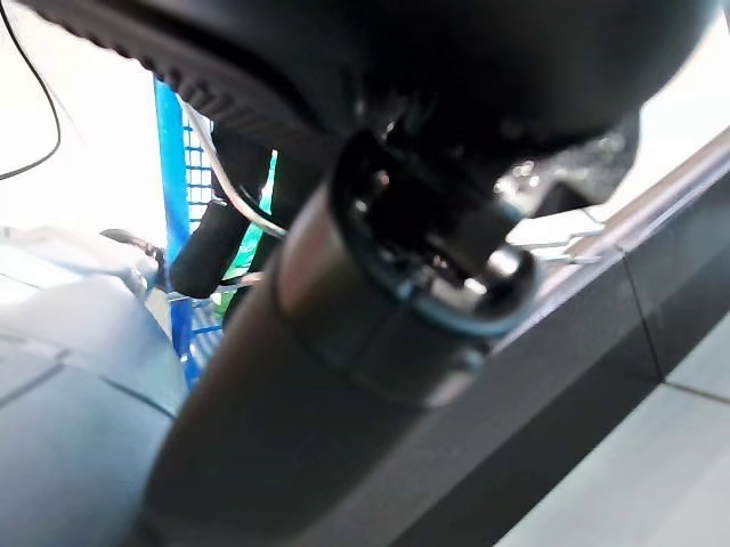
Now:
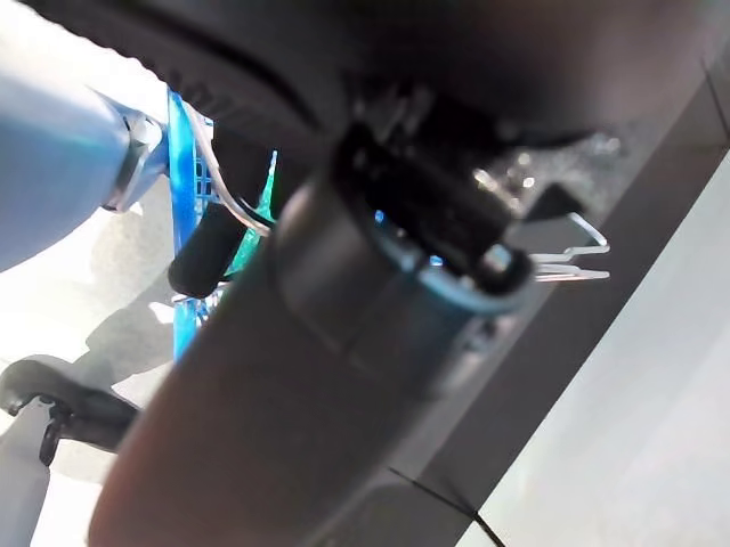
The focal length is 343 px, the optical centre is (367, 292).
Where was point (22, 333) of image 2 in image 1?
out of view
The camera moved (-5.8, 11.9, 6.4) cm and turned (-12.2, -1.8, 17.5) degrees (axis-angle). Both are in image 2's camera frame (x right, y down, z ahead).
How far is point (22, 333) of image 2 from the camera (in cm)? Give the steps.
In image 1: out of view, so can't triangulate
Depth ≈ 38.4 cm
